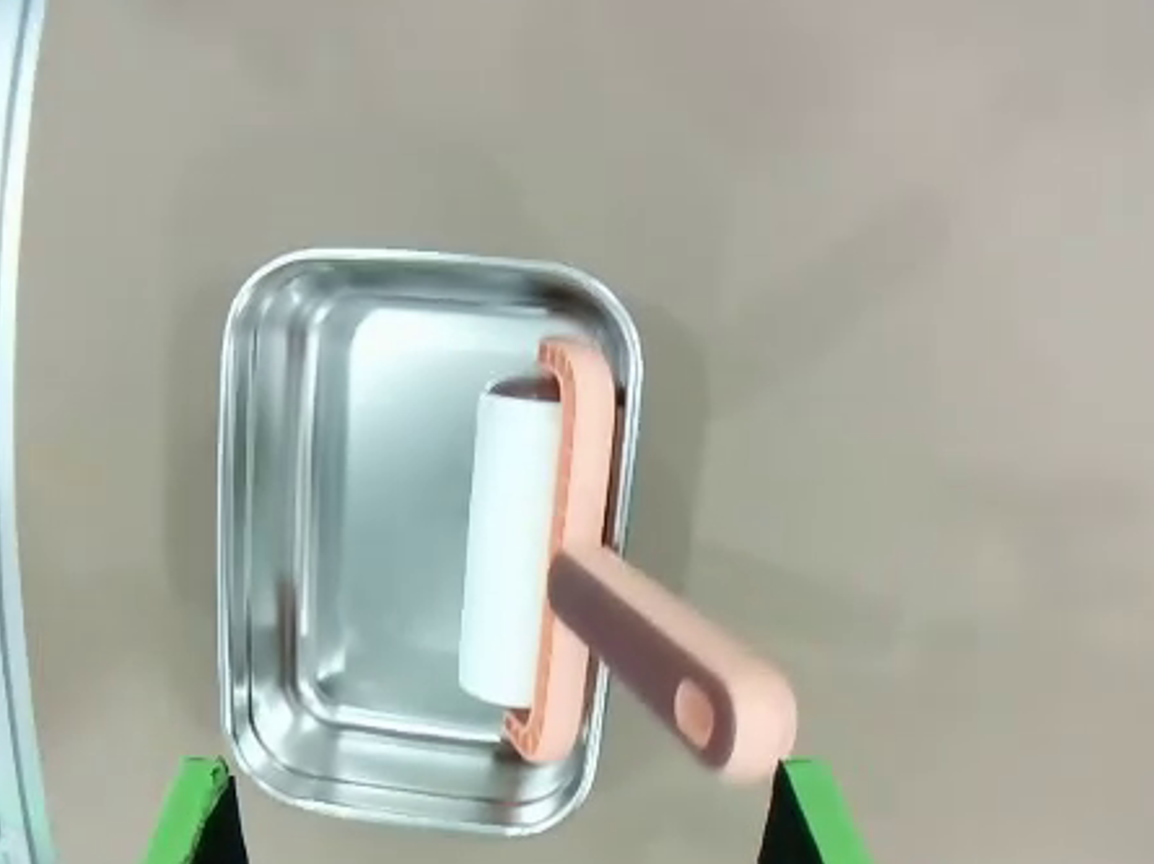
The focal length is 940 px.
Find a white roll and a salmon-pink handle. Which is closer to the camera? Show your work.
White roll: at (517, 424), depth ≈ 28.4 cm
Salmon-pink handle: at (724, 701), depth ≈ 18.3 cm
Compare the depths: 18.3 < 28.4
Closer: salmon-pink handle
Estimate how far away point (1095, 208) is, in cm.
29.0
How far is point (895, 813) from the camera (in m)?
0.351
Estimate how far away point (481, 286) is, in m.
0.303
